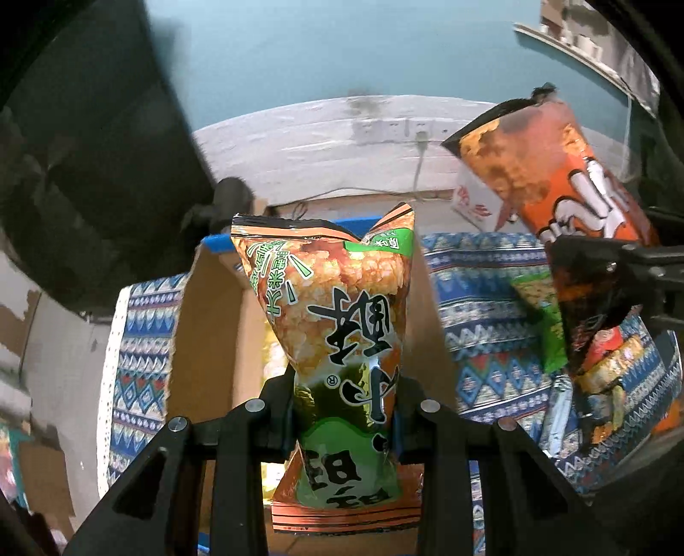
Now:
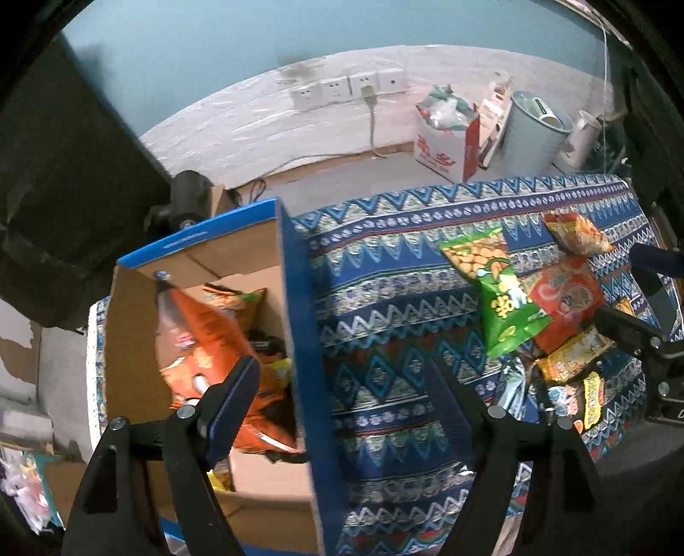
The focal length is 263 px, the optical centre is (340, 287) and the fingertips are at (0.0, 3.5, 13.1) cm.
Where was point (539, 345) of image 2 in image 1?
[580, 365]
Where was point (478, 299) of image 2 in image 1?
[535, 327]
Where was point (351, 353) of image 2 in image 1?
[444, 364]
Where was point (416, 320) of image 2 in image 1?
[495, 340]
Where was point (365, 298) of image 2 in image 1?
[456, 318]
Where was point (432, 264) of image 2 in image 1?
[503, 296]
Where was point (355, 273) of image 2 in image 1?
[446, 296]
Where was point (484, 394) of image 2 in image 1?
[540, 404]
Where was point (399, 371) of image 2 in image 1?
[485, 380]
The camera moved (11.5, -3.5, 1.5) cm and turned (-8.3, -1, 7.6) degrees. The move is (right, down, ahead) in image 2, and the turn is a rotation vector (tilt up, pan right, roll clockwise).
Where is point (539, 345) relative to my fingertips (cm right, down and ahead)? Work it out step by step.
Same point in image 1: (580, 365)
Lens distortion: too large to triangulate
Depth ≈ 21.3 cm
Right of the camera ≈ 20.9 cm
Down from the camera ≈ 6.1 cm
From the fingertips = (right, down, depth) − fingertips = (20.9, 6.1, 21.3) − (0.0, 3.5, 13.1) = (20.9, 2.6, 8.2) cm
Between the fingers? no
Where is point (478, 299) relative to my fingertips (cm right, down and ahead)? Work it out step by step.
Same point in image 1: (535, 327)
Lens distortion: too large to triangulate
Depth ≈ 25.9 cm
Right of the camera ≈ 15.0 cm
Down from the camera ≈ 1.3 cm
From the fingertips = (right, down, depth) − fingertips = (15.0, 1.3, 25.9) − (0.0, 3.5, 13.1) = (15.0, -2.2, 12.8) cm
Between the fingers? no
